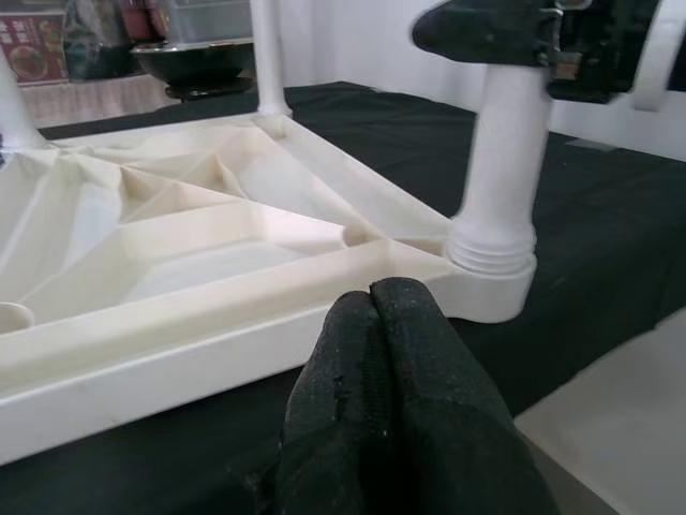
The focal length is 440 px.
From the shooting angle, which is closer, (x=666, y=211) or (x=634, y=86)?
(x=634, y=86)

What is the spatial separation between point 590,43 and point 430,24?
0.072m

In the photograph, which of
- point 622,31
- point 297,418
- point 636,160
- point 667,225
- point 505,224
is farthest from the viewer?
point 636,160

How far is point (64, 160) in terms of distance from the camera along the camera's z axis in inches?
20.03

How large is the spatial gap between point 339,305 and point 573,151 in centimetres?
58.6

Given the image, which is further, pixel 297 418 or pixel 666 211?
pixel 666 211

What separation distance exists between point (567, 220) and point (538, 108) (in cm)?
20.5

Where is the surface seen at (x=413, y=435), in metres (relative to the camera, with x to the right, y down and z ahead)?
(0.009, 0.025, 0.061)

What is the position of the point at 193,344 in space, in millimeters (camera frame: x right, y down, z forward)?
(-75, 44, 209)

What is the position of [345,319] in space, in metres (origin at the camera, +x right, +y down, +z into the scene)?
(-0.001, 0.012, 0.080)

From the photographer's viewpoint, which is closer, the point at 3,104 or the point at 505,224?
the point at 505,224

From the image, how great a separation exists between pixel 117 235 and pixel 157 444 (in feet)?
0.559

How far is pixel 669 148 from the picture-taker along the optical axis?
1.776 ft

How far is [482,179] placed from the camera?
26.6 centimetres

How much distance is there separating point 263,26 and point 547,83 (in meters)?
0.477

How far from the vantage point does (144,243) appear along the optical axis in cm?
33.3

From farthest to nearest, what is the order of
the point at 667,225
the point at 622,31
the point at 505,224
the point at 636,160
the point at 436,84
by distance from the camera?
the point at 436,84 → the point at 636,160 → the point at 667,225 → the point at 505,224 → the point at 622,31

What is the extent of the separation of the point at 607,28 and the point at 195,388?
24.9 centimetres

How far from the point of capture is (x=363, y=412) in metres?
0.061

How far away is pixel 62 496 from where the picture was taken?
0.190 metres

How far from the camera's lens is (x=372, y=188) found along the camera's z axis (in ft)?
1.313

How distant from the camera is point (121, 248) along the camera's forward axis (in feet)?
1.055

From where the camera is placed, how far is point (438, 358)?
0.220 feet
